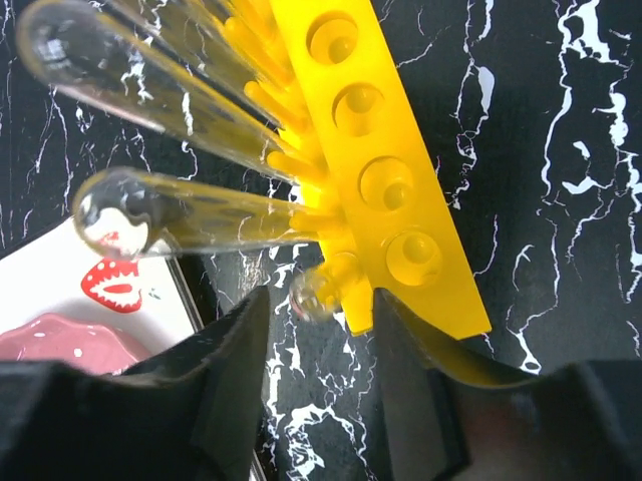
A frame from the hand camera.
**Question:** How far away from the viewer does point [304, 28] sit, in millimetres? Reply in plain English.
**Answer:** The distance from the camera to point [304, 28] is 160 millimetres.

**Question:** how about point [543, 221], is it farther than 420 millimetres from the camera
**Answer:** no

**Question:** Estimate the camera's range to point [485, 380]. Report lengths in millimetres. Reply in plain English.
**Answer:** The z-distance from the camera to point [485, 380] is 63 millimetres.

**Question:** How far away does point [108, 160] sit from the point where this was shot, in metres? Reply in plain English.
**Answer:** Point [108, 160] is at a depth of 0.294 metres.

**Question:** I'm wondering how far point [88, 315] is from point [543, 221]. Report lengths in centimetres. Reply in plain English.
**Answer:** The distance separating point [543, 221] and point [88, 315] is roughly 32.2 centimetres.

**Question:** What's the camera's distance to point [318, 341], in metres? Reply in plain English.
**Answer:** Seen from the camera, point [318, 341] lies at a depth of 0.260 metres.

